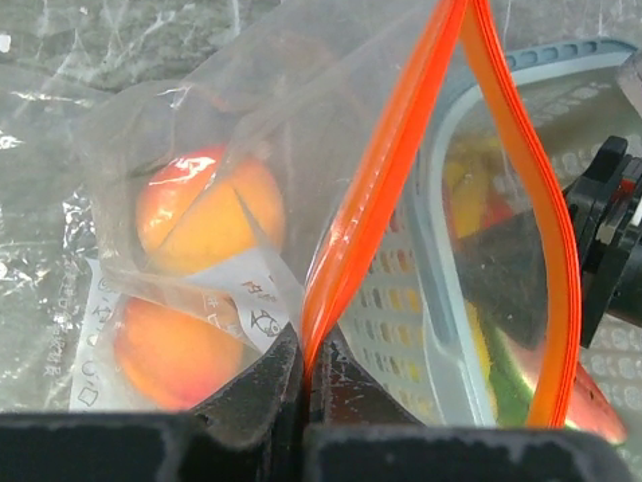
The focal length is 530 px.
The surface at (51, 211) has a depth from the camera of 12.9 inches.
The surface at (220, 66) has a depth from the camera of 14.7 inches.
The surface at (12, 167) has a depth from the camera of 12.7 inches.
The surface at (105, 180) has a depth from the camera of 13.4 inches.
